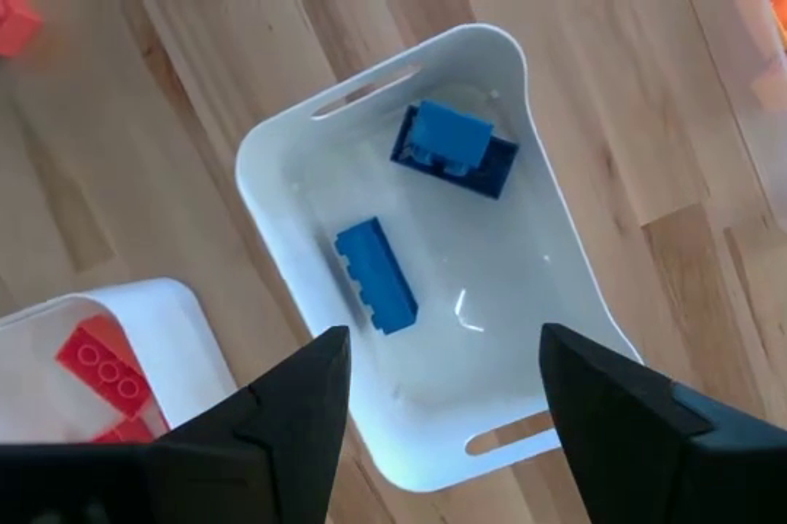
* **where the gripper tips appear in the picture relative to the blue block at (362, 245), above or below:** below
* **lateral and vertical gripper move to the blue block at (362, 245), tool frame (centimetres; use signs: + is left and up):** (+3.3, -2.7)
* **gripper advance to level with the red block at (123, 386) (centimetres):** 15.5
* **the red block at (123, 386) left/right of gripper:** left
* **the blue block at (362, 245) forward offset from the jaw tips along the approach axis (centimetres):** 15.3
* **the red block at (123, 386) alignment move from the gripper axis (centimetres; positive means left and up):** (+18.9, -12.2)
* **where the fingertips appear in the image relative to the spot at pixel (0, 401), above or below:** above
